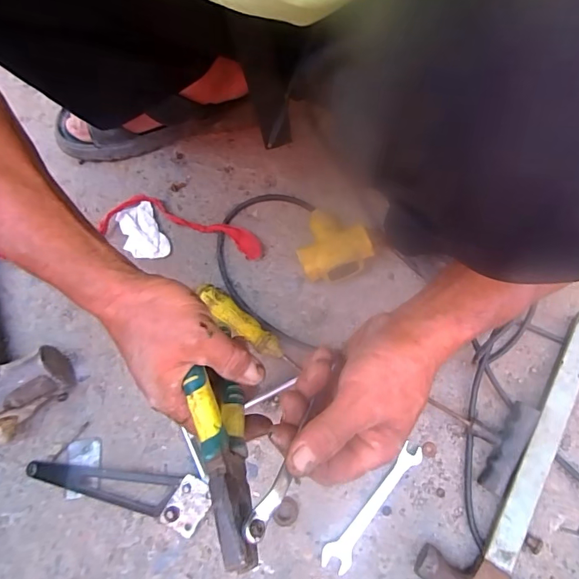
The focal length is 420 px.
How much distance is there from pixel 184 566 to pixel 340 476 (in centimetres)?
25.1

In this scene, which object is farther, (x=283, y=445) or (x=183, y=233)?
(x=183, y=233)

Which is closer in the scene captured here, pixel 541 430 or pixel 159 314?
pixel 159 314

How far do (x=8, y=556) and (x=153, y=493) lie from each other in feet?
0.462

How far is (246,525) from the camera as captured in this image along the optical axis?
24.3 centimetres

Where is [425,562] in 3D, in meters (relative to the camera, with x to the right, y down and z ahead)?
(0.127, 0.253, 0.389)

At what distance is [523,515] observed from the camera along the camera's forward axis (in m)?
0.396

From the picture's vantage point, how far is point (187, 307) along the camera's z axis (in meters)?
0.295

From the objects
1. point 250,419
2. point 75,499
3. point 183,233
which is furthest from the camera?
point 183,233

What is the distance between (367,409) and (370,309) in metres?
0.252

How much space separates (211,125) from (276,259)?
8.66 inches

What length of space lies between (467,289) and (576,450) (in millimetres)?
294

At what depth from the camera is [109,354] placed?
1.643 ft

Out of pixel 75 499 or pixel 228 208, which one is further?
pixel 228 208

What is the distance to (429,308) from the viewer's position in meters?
0.294

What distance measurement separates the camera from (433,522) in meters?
0.424

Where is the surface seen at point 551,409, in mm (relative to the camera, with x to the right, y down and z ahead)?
(279, 127, 427)

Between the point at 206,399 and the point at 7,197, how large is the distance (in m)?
0.182

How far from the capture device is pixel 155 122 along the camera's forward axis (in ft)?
1.783

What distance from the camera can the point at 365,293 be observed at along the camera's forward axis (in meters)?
0.509

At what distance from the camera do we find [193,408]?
287 mm

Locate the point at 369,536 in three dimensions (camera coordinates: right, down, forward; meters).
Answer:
(0.081, 0.246, 0.424)

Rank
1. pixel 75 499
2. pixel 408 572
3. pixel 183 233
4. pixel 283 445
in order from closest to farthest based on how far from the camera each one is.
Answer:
pixel 283 445 < pixel 408 572 < pixel 75 499 < pixel 183 233
